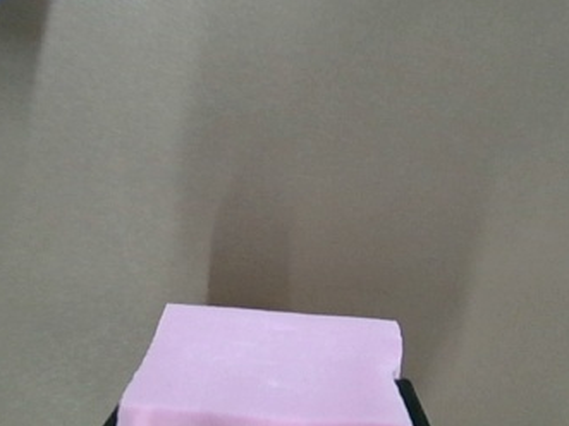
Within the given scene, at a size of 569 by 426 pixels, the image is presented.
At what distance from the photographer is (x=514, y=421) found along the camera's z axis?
0.22 metres

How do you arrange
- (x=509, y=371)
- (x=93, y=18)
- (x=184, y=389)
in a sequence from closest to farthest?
(x=184, y=389)
(x=93, y=18)
(x=509, y=371)

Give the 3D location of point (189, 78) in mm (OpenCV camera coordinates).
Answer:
(-28, -40, 197)

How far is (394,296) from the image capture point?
0.21 metres

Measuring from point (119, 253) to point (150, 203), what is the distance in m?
0.02

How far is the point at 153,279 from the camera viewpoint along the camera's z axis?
8.17 inches

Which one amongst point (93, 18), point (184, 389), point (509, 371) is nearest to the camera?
point (184, 389)

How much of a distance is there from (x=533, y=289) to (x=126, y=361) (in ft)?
0.43

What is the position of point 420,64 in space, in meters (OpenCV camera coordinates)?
(0.041, -0.045, 0.197)

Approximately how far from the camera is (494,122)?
200 mm

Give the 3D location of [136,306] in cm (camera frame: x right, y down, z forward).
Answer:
(-4.5, 2.8, 20.9)

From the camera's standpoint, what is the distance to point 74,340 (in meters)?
0.21

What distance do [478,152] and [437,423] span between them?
0.09 m

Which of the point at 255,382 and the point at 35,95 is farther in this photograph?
the point at 35,95

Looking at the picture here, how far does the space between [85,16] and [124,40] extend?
0.52 inches

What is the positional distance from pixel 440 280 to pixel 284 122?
70 mm

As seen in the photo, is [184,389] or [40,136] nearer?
[184,389]

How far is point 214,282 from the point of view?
208mm

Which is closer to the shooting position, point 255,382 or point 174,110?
point 255,382

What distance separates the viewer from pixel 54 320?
209mm

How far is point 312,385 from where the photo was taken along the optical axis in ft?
0.46

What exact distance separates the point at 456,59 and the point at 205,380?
0.395 ft

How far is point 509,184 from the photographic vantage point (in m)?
0.20
